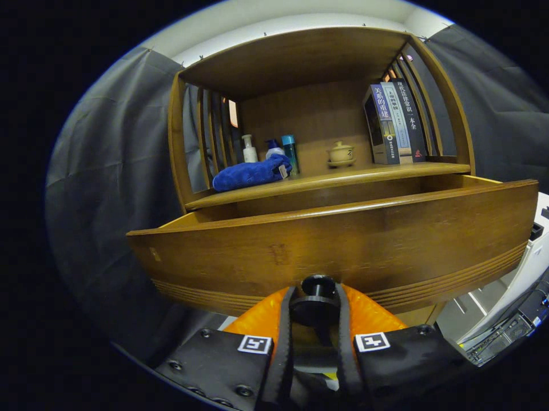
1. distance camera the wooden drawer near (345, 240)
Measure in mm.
133 millimetres, roughly.
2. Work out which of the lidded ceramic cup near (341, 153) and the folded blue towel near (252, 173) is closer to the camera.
The folded blue towel, it seems.
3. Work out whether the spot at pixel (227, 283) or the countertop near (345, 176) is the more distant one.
It's the countertop near (345, 176).
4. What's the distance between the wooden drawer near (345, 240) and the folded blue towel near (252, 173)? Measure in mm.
It's about 333 millimetres.
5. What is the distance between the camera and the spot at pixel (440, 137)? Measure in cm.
26.1 centimetres.
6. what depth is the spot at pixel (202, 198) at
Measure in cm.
Around 39.1 centimetres.
